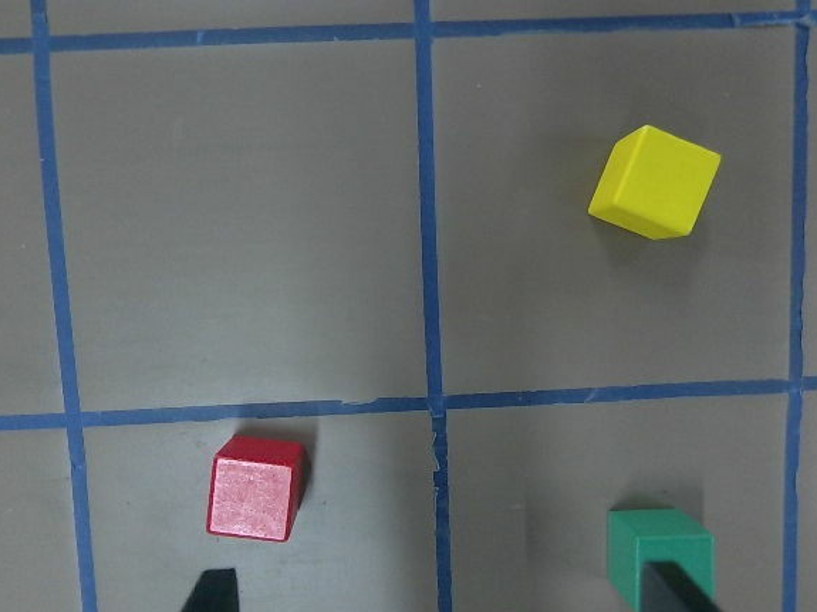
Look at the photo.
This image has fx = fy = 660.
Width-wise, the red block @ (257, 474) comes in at 0.053 m.
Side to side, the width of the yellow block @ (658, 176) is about 0.060 m.
